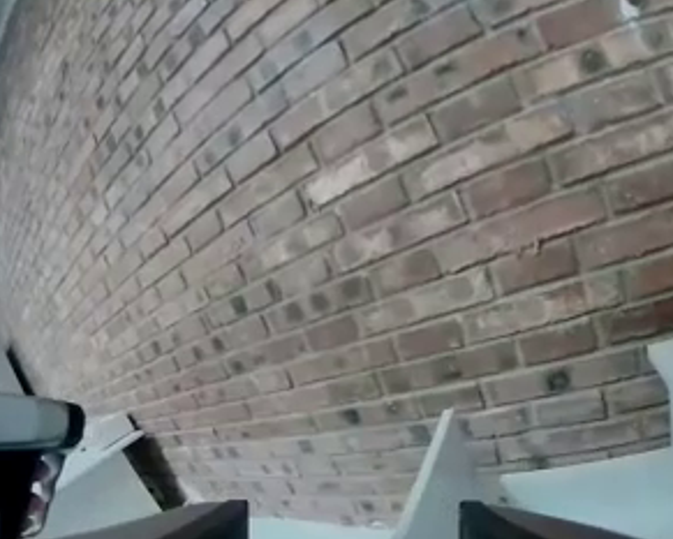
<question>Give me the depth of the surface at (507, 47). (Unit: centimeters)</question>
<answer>Roughly 42.0 cm</answer>
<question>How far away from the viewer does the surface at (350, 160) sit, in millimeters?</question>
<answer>Roughly 553 mm</answer>
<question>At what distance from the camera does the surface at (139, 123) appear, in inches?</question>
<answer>Roughly 29.6 in</answer>
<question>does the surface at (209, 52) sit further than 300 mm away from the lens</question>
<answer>Yes</answer>
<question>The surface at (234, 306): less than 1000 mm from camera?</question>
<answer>Yes</answer>
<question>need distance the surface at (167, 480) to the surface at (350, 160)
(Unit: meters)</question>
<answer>Roughly 1.294 m</answer>
